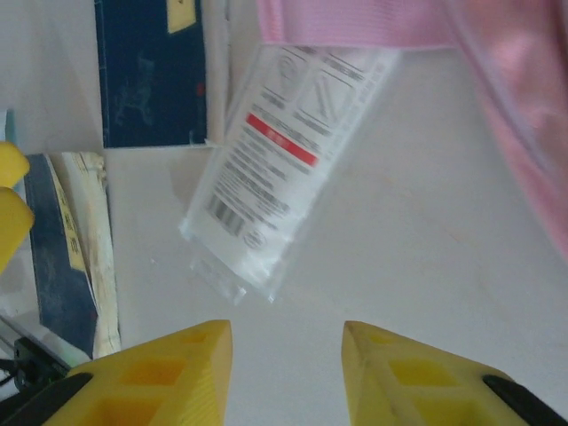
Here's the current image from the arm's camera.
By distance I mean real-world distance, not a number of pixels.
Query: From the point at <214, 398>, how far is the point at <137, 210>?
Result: Around 24.1 centimetres.
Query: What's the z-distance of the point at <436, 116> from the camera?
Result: Around 16.8 centimetres.
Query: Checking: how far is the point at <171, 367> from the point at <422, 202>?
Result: Around 14.6 centimetres.
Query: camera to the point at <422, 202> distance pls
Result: Around 17.7 centimetres.
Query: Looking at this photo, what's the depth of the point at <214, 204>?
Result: Around 24.3 centimetres.
